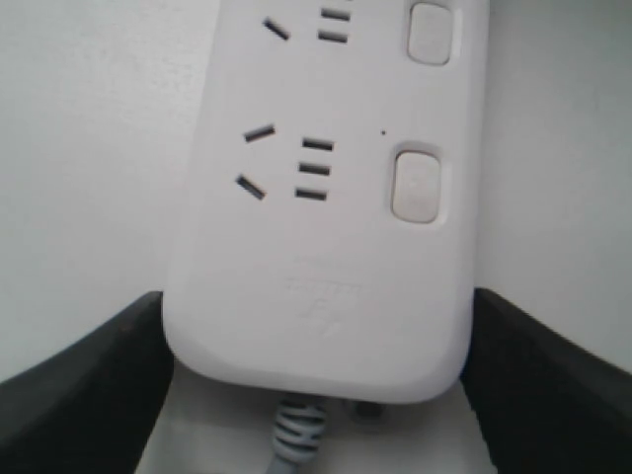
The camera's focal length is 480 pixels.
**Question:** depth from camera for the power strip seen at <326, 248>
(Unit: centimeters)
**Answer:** Roughly 10.7 cm from the viewpoint.

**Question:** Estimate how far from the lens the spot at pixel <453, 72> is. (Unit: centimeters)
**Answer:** Roughly 12.2 cm from the viewpoint.

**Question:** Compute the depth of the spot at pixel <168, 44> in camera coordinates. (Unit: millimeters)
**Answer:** That's 151 mm.

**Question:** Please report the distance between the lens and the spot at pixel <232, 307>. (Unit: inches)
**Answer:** 4.0 in, roughly.

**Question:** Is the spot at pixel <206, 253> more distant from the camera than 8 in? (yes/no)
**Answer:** no

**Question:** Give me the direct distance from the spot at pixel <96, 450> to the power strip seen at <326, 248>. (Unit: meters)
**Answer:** 0.058 m or so.

